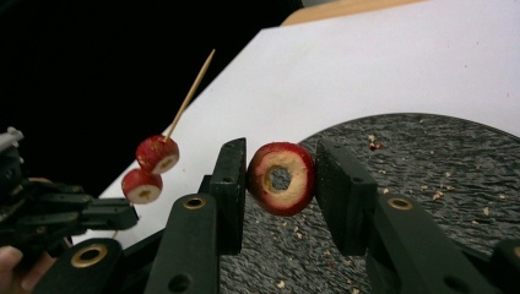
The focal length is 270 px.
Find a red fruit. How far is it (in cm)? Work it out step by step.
Location: (283, 156)
Opposite edges: (280, 142), (280, 214)
Span in the image = 214 - 142 = 72 px
True span: about 2.9 cm
Distance from the camera = focal length * true span / span in the image = 270 * 2.9 / 72 = 10.9 cm
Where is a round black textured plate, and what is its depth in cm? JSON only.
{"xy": [444, 154], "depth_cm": 16.6}
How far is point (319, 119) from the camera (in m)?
0.279
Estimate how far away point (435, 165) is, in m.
0.166
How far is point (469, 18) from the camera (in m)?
0.254
